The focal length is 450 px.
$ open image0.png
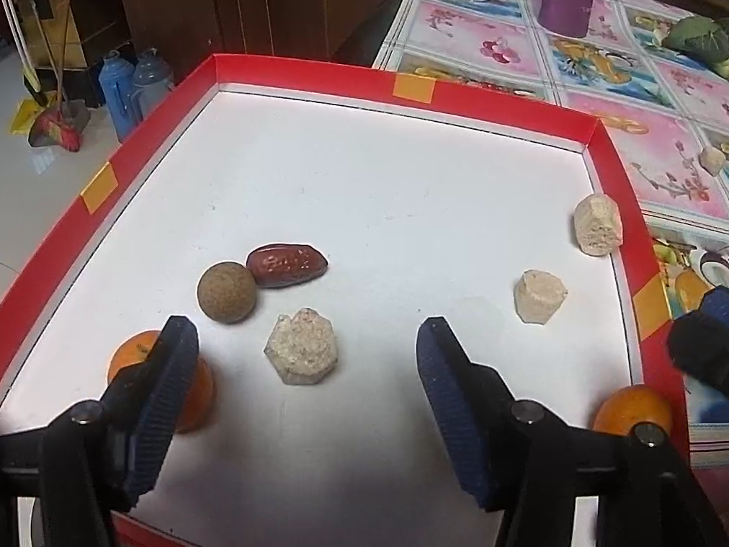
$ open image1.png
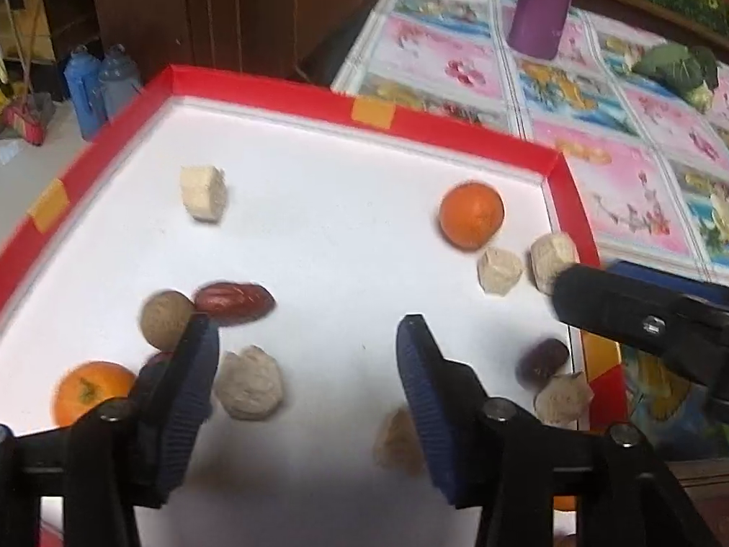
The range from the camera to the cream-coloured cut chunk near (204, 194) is 19.7 centimetres.
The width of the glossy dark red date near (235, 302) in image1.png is 1.8 centimetres.
